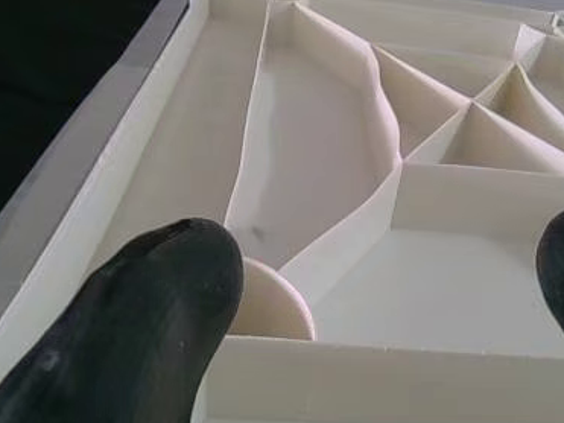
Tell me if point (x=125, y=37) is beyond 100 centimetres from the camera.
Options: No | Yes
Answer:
No
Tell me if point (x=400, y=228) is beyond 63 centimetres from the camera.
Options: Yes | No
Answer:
No
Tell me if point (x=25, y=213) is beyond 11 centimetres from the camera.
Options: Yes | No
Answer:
Yes
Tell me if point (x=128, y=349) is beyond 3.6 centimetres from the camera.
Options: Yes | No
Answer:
Yes
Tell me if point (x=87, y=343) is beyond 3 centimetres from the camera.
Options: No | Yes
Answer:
Yes
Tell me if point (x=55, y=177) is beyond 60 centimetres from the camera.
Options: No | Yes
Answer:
No
